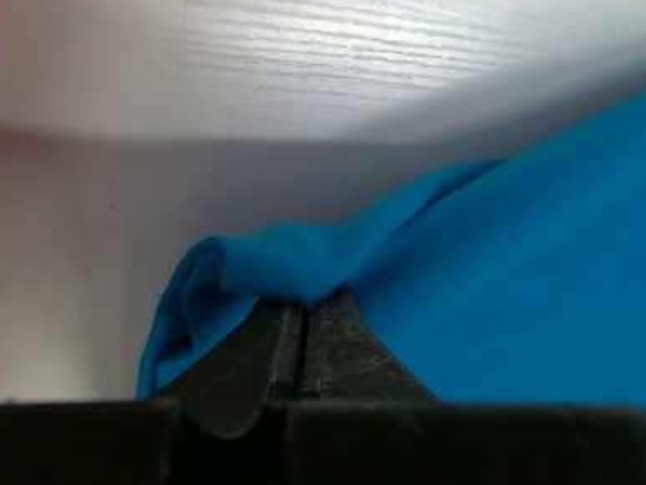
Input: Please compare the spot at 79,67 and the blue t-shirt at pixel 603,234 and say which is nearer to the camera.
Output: the spot at 79,67
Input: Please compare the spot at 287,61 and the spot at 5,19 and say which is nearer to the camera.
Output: the spot at 5,19
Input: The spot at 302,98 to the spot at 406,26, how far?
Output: about 4.3 centimetres
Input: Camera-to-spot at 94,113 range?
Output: about 18.7 centimetres
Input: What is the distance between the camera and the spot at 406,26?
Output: about 21.3 centimetres
